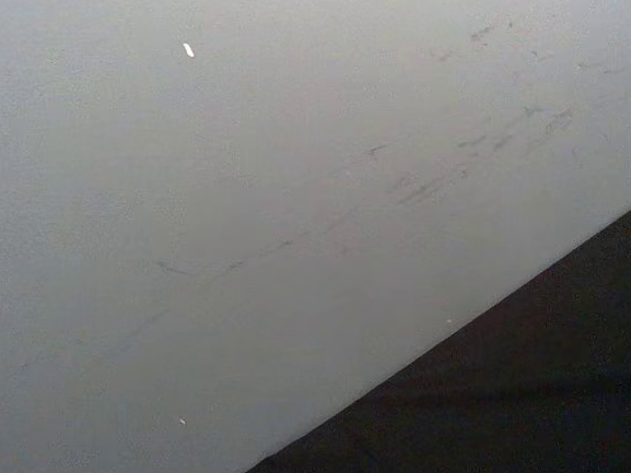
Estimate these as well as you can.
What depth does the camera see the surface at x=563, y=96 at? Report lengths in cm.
Along the camera's viewing axis, the surface at x=563, y=96 is 49.7cm out.
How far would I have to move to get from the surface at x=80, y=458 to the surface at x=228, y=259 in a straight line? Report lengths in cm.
Measured point to point, the surface at x=80, y=458 and the surface at x=228, y=259 are 23.9cm apart.
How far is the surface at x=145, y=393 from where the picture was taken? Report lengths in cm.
The surface at x=145, y=393 appears at a camera distance of 42.0cm.
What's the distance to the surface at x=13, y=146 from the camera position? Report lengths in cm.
The estimated depth of the surface at x=13, y=146 from the camera is 34.5cm.
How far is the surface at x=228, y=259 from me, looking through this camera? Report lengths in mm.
The surface at x=228, y=259 sits 414mm from the camera.
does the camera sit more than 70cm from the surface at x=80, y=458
no
